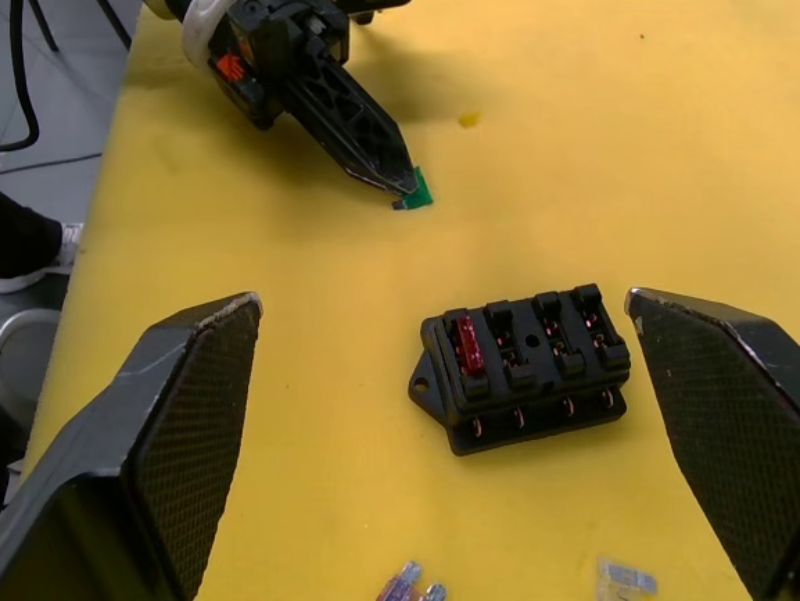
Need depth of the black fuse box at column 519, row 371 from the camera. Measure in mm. approximately 170 millimetres
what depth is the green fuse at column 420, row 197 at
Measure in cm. approximately 25.0 centimetres
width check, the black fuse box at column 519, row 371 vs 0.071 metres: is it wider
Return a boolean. false
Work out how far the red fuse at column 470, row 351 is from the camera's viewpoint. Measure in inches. approximately 6.7 inches
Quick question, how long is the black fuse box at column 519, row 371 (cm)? approximately 7.5 centimetres
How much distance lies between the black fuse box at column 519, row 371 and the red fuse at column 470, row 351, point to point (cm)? approximately 1.6 centimetres
